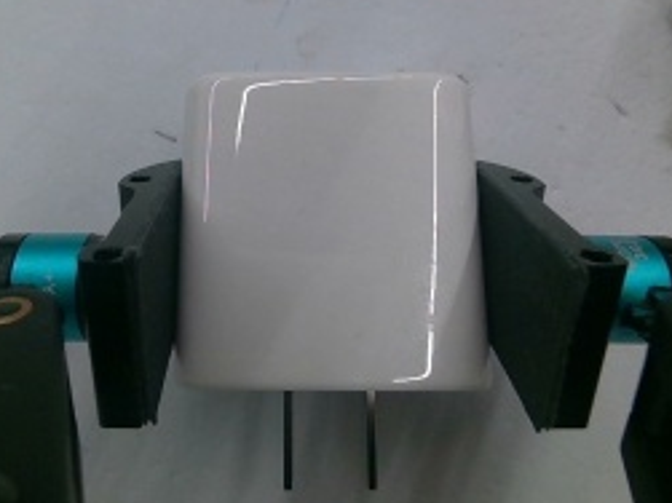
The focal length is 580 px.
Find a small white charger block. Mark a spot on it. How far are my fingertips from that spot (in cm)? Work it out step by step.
Where the fingertips would meet: at (323, 239), depth: about 11.4 cm
Small white charger block: at (333, 303), depth: about 7.6 cm
Forward = object depth - fingertip depth = 7.6 - 11.4 = -3.8 cm
Right of the fingertips: about -0.2 cm
Down from the fingertips: about 0.6 cm
Straight-line distance = sqrt(forward^2 + right^2 + down^2) = sqrt((-3.8)^2 + (-0.2)^2 + 0.6^2) = 3.9 cm
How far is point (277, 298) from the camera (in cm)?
7.7
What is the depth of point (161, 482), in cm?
11.0
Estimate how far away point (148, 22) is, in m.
0.13
